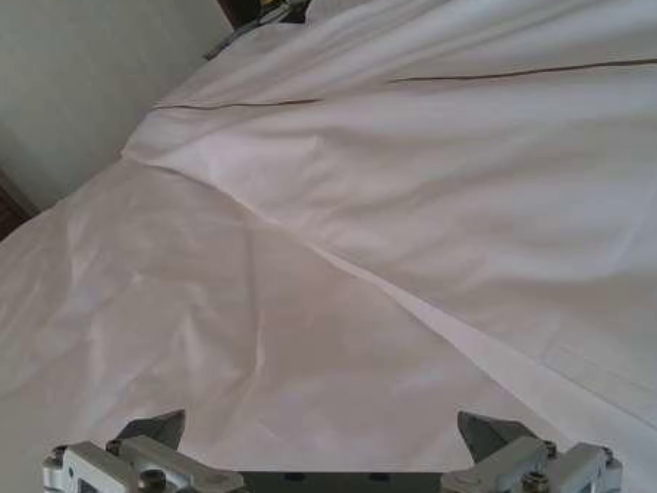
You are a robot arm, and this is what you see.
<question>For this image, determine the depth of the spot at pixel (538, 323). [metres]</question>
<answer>Roughly 0.287 metres.</answer>
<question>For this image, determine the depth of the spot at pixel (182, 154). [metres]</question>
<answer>Roughly 0.926 metres.</answer>
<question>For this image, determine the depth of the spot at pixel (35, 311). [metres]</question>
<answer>Roughly 0.817 metres.</answer>
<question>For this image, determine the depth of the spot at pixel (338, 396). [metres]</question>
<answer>Roughly 0.377 metres.</answer>
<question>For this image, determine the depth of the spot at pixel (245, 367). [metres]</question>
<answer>Roughly 0.464 metres.</answer>
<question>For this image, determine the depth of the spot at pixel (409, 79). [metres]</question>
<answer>Roughly 0.508 metres.</answer>
